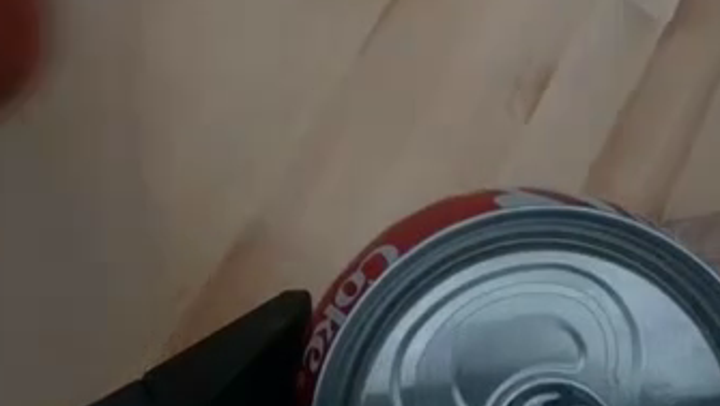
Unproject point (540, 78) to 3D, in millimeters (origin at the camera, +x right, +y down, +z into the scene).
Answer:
(96, -66, 358)

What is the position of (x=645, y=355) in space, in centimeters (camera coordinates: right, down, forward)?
(3.3, 1.8, 7.7)

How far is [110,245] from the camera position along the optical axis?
309mm

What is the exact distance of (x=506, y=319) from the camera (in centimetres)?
7.8

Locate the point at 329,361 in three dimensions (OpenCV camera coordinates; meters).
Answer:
(-0.003, 0.018, 0.079)

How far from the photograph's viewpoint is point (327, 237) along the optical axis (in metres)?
0.327

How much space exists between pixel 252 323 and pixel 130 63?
0.834 ft

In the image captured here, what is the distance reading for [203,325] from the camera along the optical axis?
0.312m

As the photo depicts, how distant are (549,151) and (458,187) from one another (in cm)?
5.4

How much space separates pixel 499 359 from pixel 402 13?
293 mm

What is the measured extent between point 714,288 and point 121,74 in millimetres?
289

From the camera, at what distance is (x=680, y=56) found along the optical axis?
377 millimetres

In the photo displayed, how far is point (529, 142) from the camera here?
353 mm

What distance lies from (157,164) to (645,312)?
26.9cm

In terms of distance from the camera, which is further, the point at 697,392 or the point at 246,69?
the point at 246,69

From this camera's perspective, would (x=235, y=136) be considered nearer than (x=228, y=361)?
No

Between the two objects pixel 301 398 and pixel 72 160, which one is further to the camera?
pixel 72 160

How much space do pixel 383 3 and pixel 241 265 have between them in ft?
0.475

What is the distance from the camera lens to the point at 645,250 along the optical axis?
0.259ft

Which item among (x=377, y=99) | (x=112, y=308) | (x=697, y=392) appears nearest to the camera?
(x=697, y=392)

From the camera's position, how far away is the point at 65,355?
0.986 feet

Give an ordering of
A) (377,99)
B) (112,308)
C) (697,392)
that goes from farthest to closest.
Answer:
1. (377,99)
2. (112,308)
3. (697,392)

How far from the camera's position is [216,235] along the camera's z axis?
1.043 feet
